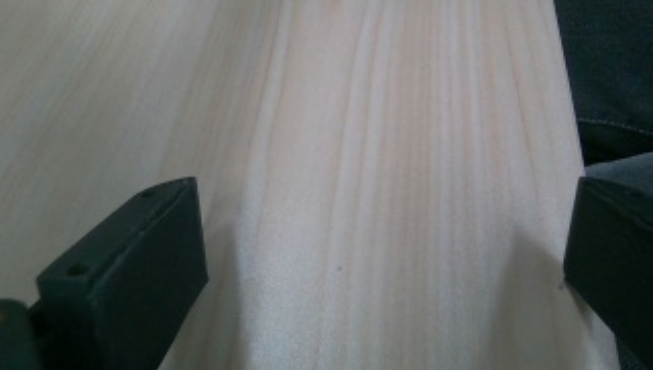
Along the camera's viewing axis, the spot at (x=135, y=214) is seven centimetres out.
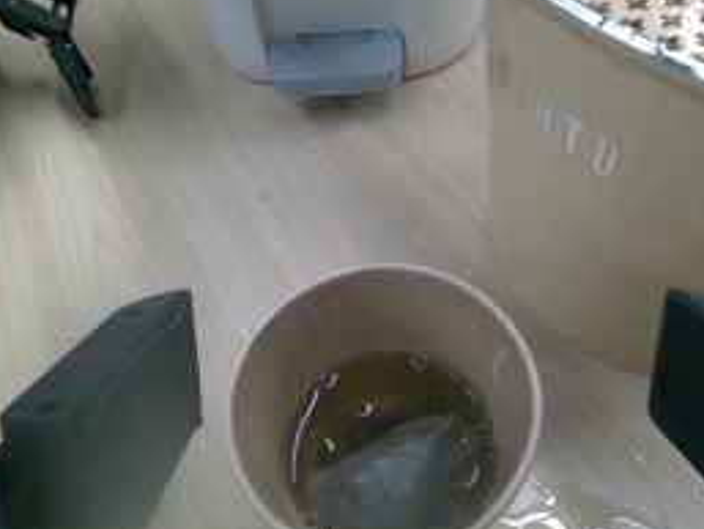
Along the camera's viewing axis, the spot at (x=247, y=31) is thirty-two centimetres out.
